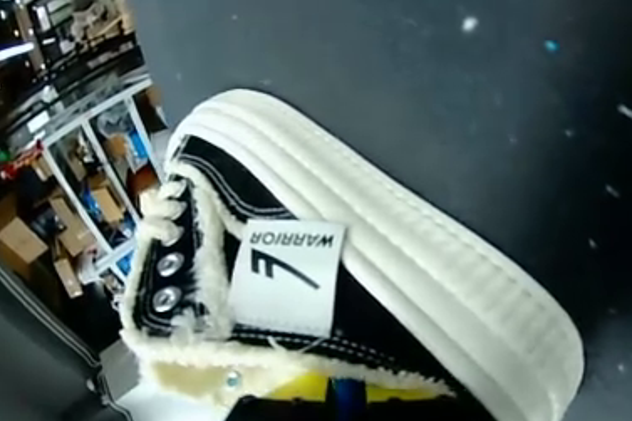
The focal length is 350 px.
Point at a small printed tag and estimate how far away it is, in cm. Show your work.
Location: (282, 289)
Edges: (277, 331), (292, 221)
Size in pixels = √((292 − 277)² + (331 − 221)²) = 111 px
Physical size ≈ 3.5 cm
Distance = focal length × physical size ÷ size in pixels = 350 × 3.5 ÷ 111 = 11.0 cm
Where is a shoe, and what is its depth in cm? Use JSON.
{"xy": [440, 314], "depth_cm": 9.0}
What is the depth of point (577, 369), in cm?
8.5
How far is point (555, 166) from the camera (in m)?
0.069
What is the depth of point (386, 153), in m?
0.117
